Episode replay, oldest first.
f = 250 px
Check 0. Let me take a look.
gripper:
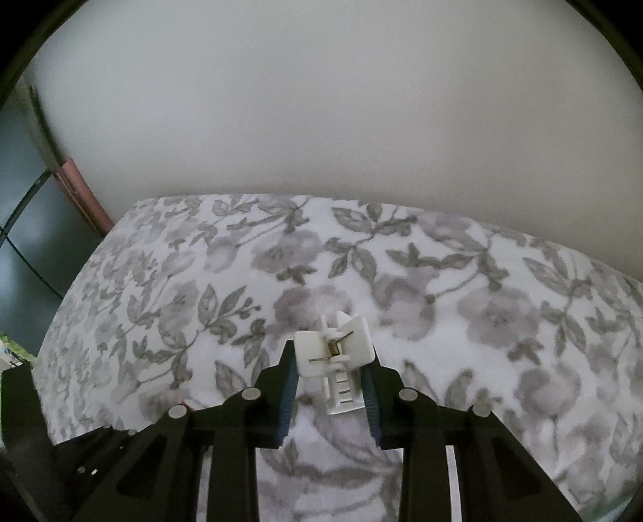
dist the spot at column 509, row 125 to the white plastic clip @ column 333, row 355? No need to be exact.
26 cm.

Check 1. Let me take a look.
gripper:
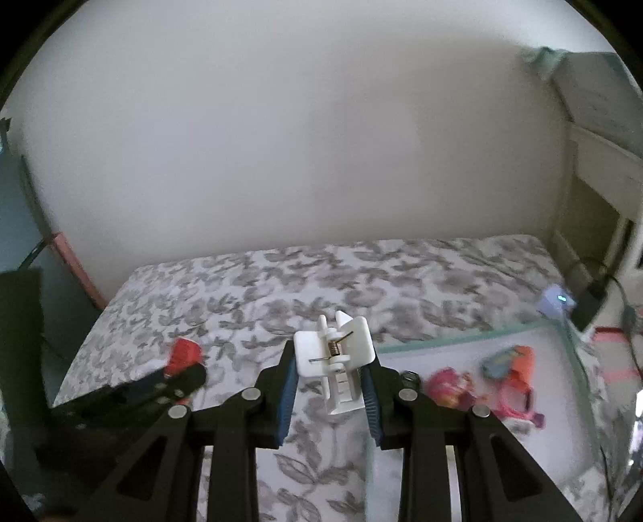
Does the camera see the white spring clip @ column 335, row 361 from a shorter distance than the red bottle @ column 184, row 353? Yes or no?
Yes.

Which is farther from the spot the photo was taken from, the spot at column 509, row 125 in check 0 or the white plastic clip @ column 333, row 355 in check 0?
The spot at column 509, row 125 in check 0.

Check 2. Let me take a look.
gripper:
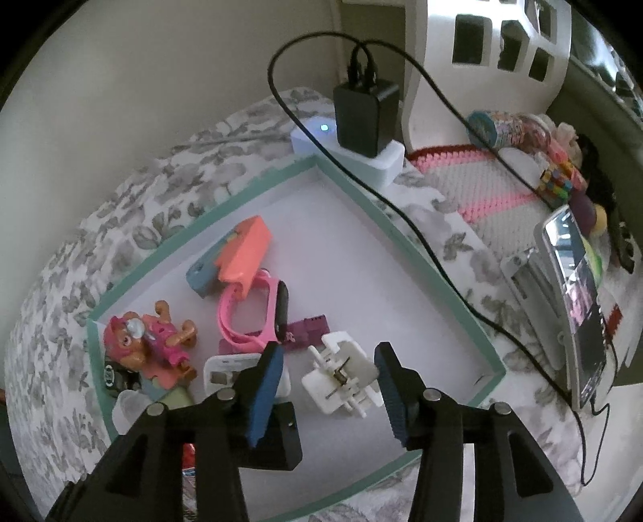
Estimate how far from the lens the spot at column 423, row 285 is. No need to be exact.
17 cm.

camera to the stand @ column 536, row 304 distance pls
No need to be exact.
16 cm.

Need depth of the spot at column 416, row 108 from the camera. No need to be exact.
20 cm.

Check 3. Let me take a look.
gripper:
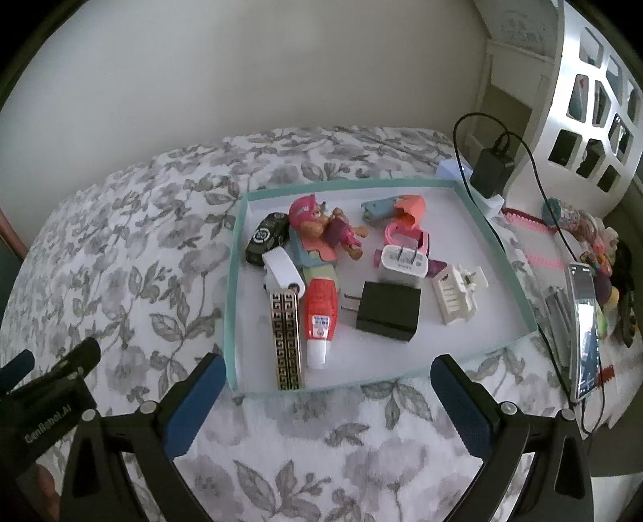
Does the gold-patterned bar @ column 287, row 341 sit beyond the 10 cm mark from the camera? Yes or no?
Yes.

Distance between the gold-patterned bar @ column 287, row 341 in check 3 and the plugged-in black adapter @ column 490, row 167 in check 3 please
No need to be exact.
32 cm.

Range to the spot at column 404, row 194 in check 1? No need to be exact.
48 cm.

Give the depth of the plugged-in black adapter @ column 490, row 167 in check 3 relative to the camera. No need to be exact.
25 cm.

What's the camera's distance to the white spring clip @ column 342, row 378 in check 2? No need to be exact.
11 cm.

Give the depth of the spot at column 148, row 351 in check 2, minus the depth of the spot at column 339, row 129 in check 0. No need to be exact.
-10 cm.

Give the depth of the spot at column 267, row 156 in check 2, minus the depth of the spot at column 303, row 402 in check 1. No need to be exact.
-4 cm.

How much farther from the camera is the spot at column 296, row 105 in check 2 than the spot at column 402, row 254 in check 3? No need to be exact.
10 cm.

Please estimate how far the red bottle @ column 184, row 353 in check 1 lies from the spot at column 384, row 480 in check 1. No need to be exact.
24 cm.

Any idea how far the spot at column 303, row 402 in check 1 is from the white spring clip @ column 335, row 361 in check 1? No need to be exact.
23 cm.

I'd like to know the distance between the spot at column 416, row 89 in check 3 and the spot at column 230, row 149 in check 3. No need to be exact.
43 cm.

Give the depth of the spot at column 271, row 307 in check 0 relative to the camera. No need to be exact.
21 cm.

